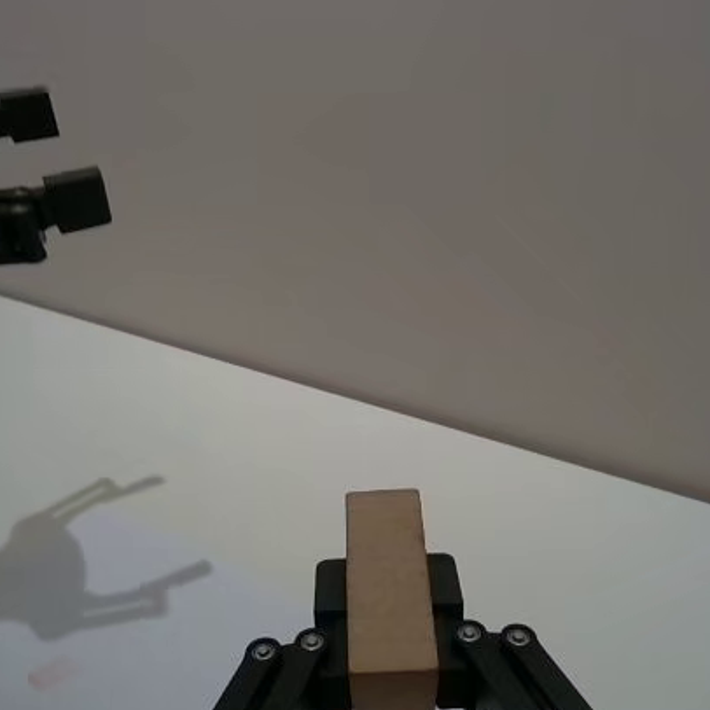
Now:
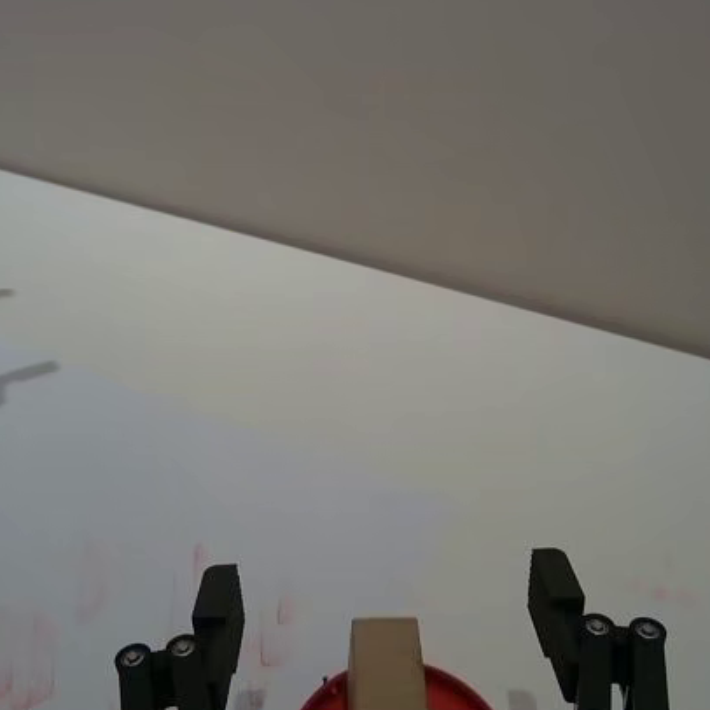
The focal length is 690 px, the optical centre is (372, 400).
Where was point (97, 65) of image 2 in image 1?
[229, 255]
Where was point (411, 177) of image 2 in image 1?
[528, 360]
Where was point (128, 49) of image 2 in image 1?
[259, 244]
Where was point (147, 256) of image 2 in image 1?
[277, 432]
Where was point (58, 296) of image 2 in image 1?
[202, 483]
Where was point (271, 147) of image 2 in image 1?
[391, 328]
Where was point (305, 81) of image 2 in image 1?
[424, 275]
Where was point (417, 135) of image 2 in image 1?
[533, 325]
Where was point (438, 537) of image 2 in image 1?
out of view
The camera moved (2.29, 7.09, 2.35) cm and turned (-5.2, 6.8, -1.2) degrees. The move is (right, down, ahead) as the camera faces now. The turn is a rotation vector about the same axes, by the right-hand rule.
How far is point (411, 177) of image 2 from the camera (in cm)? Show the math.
Same point in image 1: (528, 360)
Lens distortion: small
Without the rotation = (528, 360) rotated by (5.2, -6.8, 1.2) degrees = (446, 300)
Disparity in y = 300 - 177 = 123 px
Pixels from centre = 300 - 400 = -100 px
Depth = (focal length * move down - pixels from centre * move ahead) / disparity = (690 * 7.09 - (-100) * 2.35) / 123 = (4892.1 - (-235)) / 123 = 5127.1 / 123 = 41.7 cm
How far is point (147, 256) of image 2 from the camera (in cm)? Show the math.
Same point in image 1: (277, 432)
Lens distortion: small
Without the rotation = (277, 432) rotated by (5.2, -6.8, 1.2) degrees = (192, 366)
Disparity in y = 366 - 256 = 110 px
Pixels from centre = 366 - 400 = -34 px
Depth = (focal length * move down - pixels from centre * move ahead) / disparity = (690 * 7.09 - (-34) * 2.35) / 110 = (4892.1 - (-79.9)) / 110 = 4972 / 110 = 45.2 cm
